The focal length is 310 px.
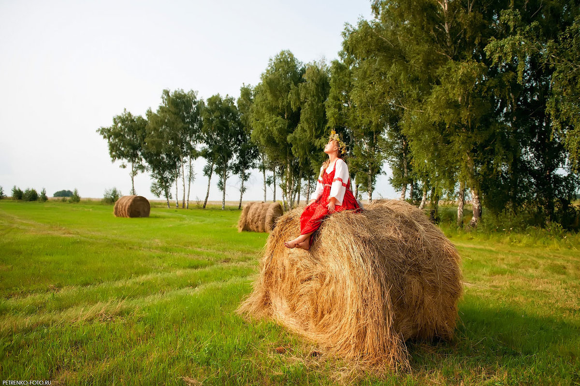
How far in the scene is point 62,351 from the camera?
321 cm

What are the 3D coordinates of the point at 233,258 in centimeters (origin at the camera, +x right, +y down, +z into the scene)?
(-161, 188, 885)

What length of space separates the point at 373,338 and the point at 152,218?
2211cm

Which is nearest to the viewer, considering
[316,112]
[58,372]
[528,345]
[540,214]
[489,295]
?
[58,372]

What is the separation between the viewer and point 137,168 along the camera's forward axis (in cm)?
4466

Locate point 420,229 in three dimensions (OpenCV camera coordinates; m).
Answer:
(1.79, 0.50, 4.24)

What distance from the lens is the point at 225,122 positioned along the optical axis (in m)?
39.3

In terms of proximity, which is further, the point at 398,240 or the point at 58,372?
the point at 398,240

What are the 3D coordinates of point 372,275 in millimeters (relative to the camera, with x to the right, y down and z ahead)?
(910, 907, 3420)

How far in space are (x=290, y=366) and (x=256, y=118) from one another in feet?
99.4

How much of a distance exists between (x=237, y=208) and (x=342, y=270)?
40.6 meters

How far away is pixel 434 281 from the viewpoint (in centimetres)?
393

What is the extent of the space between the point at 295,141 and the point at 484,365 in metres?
25.4

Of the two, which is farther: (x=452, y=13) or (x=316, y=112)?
(x=316, y=112)

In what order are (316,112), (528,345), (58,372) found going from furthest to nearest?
(316,112) → (528,345) → (58,372)

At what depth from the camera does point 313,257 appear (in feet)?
13.9

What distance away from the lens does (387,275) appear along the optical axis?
3.55 metres

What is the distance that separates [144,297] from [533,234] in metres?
14.5

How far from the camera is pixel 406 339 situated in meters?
3.70

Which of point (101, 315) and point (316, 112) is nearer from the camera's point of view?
point (101, 315)

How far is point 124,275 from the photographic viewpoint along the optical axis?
21.6 ft

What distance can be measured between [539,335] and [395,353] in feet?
7.62

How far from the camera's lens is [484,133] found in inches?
551
